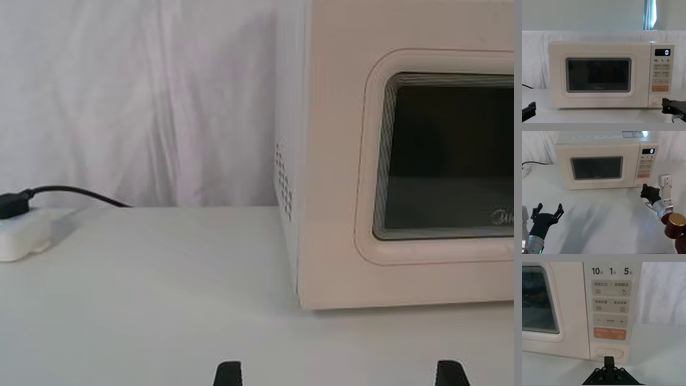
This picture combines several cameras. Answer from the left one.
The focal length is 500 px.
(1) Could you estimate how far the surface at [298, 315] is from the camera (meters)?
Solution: 0.40 meters
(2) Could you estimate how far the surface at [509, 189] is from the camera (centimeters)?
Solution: 36 centimeters
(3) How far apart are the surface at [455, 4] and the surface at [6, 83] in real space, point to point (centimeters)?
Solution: 55 centimeters
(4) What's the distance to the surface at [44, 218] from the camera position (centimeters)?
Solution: 55 centimeters
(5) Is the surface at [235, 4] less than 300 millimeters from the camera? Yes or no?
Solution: No
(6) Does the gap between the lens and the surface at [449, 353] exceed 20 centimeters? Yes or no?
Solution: Yes
